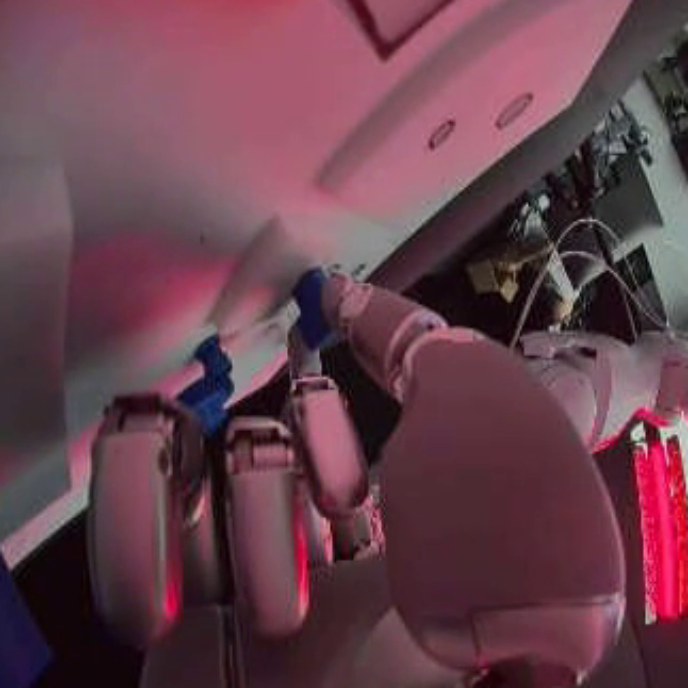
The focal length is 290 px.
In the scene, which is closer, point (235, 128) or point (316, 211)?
point (235, 128)

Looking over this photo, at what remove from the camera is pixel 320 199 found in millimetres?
101

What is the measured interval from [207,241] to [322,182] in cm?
4.1

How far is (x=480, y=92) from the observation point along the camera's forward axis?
0.083 m

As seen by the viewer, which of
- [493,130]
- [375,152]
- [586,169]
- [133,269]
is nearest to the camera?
[133,269]

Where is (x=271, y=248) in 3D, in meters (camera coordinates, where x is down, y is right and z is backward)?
(-0.028, -0.027, -0.104)

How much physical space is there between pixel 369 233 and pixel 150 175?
123 mm

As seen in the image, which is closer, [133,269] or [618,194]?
[133,269]

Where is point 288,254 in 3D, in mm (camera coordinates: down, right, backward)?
(-29, -23, -116)

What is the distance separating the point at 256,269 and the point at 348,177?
0.042 meters

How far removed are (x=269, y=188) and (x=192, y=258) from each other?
0.093ft

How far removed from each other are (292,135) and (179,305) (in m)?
0.060

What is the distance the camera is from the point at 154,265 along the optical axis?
70mm

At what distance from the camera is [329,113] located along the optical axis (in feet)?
0.230

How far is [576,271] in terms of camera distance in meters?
1.067

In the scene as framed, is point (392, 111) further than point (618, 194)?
No

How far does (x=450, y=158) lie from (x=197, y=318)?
0.130 m

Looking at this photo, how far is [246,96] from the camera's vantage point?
0.052 metres

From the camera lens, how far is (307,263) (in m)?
0.134

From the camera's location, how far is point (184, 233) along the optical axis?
71 millimetres

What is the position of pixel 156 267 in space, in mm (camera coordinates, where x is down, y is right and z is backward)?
(-18, -52, -72)

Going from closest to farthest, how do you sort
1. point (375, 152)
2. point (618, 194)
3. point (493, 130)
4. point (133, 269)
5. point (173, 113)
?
1. point (173, 113)
2. point (133, 269)
3. point (375, 152)
4. point (493, 130)
5. point (618, 194)

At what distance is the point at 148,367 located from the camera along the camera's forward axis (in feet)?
0.345
